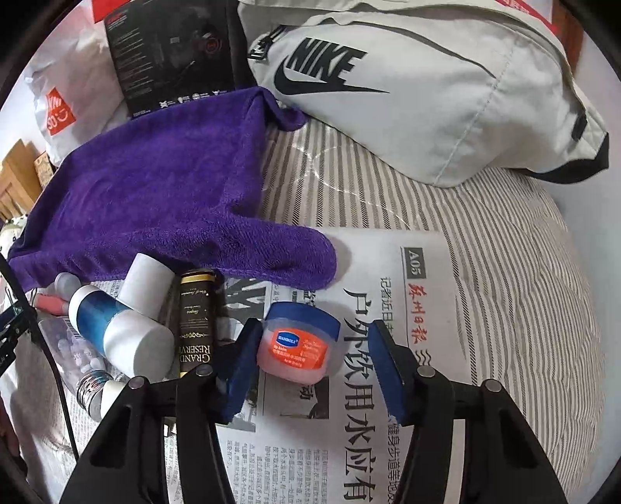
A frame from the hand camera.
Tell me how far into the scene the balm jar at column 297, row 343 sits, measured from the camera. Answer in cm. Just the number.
10.0
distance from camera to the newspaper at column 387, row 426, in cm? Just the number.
9.6
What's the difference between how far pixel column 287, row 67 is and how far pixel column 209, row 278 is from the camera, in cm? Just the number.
6.0
